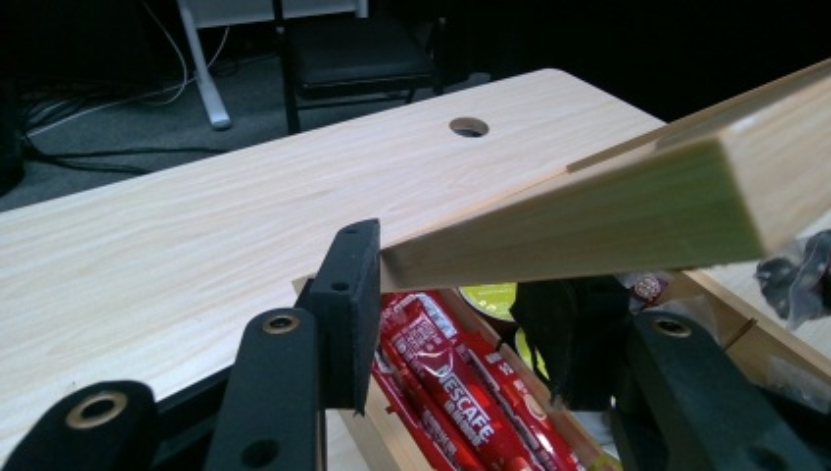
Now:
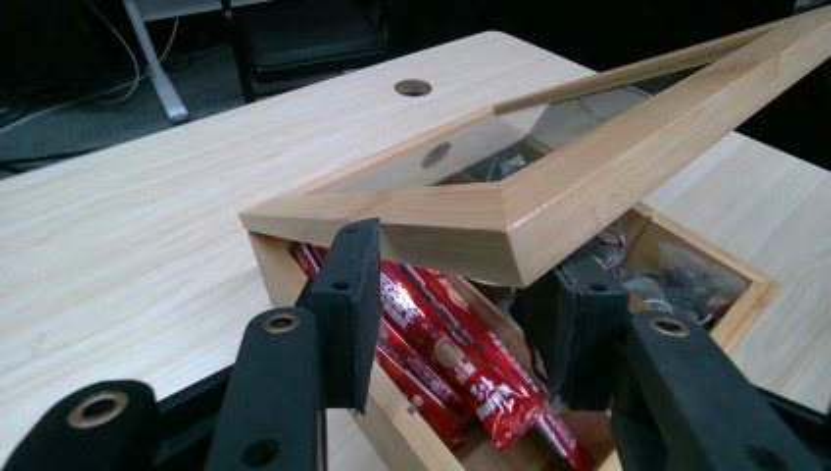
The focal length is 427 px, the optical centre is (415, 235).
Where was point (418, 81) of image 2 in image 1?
[474, 120]
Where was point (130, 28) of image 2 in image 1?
[183, 33]
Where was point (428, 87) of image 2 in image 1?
[485, 127]
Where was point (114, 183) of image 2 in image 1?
[159, 212]
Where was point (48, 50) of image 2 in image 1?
[105, 51]
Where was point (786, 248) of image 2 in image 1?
out of view
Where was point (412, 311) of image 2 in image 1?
[489, 427]
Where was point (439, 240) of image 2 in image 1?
on the gripper
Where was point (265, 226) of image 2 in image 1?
hidden
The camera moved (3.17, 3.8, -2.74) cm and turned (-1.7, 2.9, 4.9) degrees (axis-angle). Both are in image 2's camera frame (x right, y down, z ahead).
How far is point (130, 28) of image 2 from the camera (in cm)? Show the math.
In image 1: (183, 33)
Lens distortion: small
Without the rotation = (183, 33) rotated by (1.7, -2.9, -4.9) degrees = (133, 33)
Shift in y = 33 - 28 = 5 px, too small to triangulate
Depth by eye ≈ 172.0 cm
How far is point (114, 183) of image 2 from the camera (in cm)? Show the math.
In image 1: (159, 212)
Lens distortion: small
Without the rotation = (159, 212) rotated by (1.7, -2.9, -4.9) degrees = (127, 222)
Shift in y = 222 - 183 = 39 px
Pixels from centre = 222 - 235 = -13 px
Depth = (focal length × move down - pixels from centre × move ahead) / shift = (427 × 3.8 - (-13) × (-2.74)) / 39 = (1622.6 - 35.62) / 39 = 1586.98 / 39 = 40.7 cm
